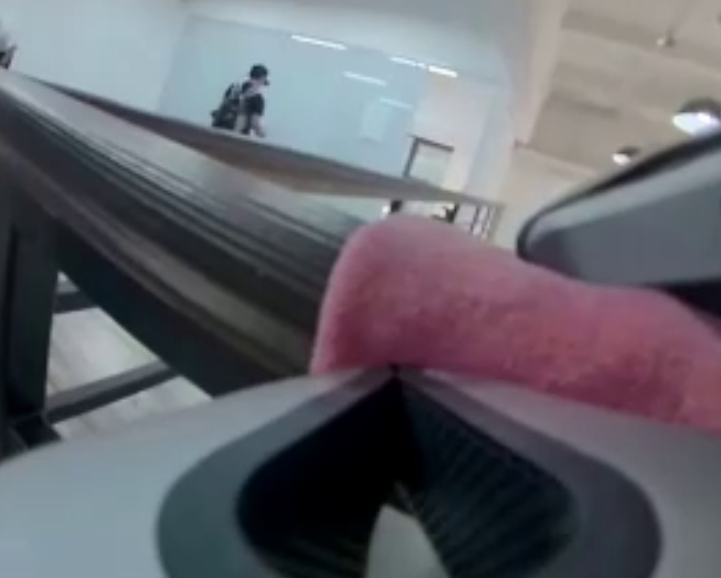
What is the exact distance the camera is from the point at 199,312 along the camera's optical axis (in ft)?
0.501

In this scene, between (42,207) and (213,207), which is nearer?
(213,207)

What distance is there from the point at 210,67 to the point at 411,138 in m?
3.152

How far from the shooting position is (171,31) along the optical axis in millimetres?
5247

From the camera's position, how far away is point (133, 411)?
132.3 cm

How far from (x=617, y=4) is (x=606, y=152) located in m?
2.811

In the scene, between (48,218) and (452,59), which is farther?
(452,59)

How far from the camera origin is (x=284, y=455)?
83 mm

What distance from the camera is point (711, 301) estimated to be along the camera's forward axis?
0.357 feet

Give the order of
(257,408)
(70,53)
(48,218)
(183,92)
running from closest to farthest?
(257,408) < (48,218) < (70,53) < (183,92)

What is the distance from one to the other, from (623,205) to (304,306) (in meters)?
0.101

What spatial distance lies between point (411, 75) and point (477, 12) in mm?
1123

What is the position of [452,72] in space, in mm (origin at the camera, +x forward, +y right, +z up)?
(4212, 1056, 2418)

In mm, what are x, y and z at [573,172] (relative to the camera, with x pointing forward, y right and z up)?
(6099, 3481, 1758)

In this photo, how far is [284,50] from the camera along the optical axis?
4.779 metres

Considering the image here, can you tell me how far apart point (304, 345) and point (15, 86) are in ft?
0.896

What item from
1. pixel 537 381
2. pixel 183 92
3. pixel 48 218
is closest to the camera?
pixel 537 381

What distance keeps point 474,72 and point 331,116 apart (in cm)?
179.6

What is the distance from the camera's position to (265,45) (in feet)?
15.927

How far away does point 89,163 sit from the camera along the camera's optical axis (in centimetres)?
17.4

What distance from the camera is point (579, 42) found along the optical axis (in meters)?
4.084

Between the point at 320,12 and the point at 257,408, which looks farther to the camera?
the point at 320,12

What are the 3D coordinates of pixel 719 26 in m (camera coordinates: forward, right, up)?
(2.729, 3.617, 2.347)
